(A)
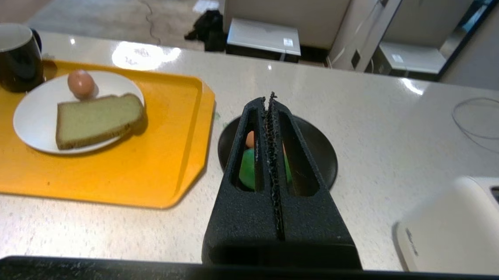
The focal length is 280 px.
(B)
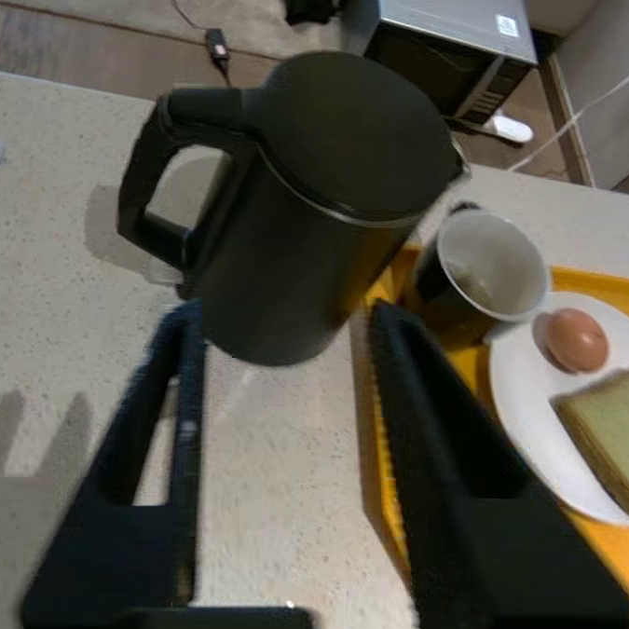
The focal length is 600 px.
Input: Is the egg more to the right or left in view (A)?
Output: left
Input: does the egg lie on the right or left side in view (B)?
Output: right
